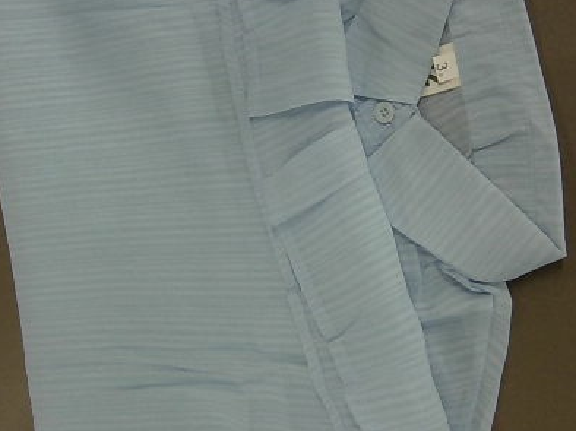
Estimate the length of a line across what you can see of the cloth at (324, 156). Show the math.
Real size ≈ 33.9 cm
Opposite edges: (3, 213), (550, 117)
Size in the image = √((550 − 3)² + (213 − 117)²) = 555 px
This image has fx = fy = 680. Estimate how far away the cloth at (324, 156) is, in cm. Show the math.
Depth = focal length × real size / size in the image = 680 × 33.9 / 555 = 41.5 cm
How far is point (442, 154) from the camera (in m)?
0.37
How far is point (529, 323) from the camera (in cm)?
35.3
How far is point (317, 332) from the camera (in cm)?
37.5
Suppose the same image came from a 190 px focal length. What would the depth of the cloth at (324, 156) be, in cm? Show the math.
Depth = focal length × real size / size in the image = 190 × 33.9 / 555 = 11.6 cm
